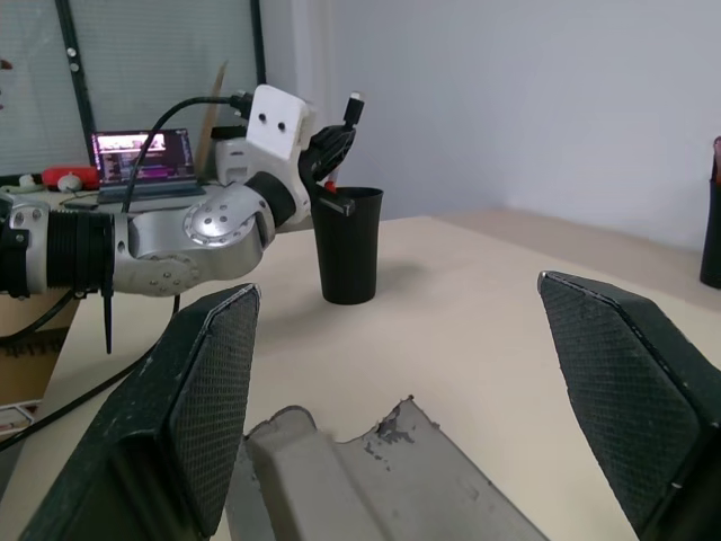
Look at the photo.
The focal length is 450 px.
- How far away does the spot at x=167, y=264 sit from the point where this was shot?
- 328 mm
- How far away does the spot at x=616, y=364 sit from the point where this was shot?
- 72 mm
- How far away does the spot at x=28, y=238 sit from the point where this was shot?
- 287 mm
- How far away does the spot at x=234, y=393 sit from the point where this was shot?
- 82 mm
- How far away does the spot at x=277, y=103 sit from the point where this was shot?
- 350 mm
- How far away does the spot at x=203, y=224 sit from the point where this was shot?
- 338 mm
